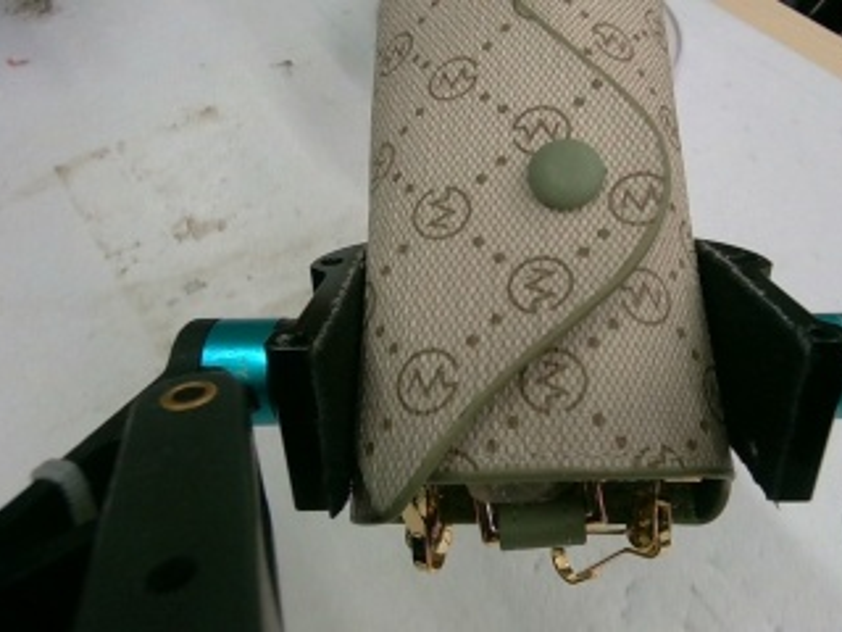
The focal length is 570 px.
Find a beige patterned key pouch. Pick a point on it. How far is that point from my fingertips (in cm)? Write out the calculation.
Where the fingertips would meet: pixel (533, 348), depth ~ 11.2 cm
Beige patterned key pouch: pixel (538, 375), depth ~ 8.7 cm
Ahead = object depth - fingertip depth = 8.7 - 11.2 = -2.5 cm
Right of the fingertips ~ -0.1 cm
Down from the fingertips ~ 0.3 cm
Straight-line distance = sqrt(ahead**2 + right**2 + down**2) = sqrt((-2.5)**2 + (-0.1)**2 + 0.3**2) = 2.5 cm
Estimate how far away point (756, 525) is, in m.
0.184
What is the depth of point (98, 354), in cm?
20.5
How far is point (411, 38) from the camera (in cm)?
10.7
